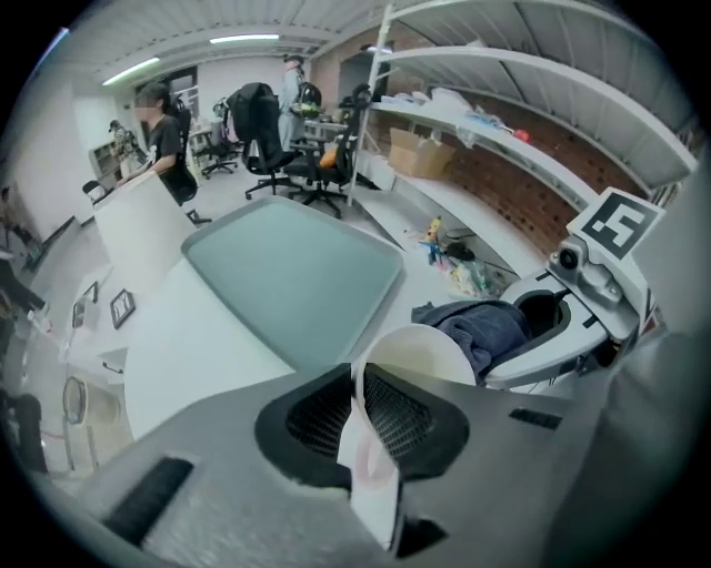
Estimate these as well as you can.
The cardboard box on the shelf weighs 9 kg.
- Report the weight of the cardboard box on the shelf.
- The cardboard box weighs 9 kg.
- What's the range from the camera to the point near (429,350)? I need it in cm. Tell me briefly.
- Its depth is about 13 centimeters.
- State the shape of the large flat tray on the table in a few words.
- Rectangular with rounded corners
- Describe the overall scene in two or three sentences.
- A wide fisheye view shows an indoor workspace with a white table, a grey-green tray and a gripper in the foreground. Black office chairs and a few people are in the background, under bright ceiling lights. White shelves holding various items stand against a brick wall on the right.
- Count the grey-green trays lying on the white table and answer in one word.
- One
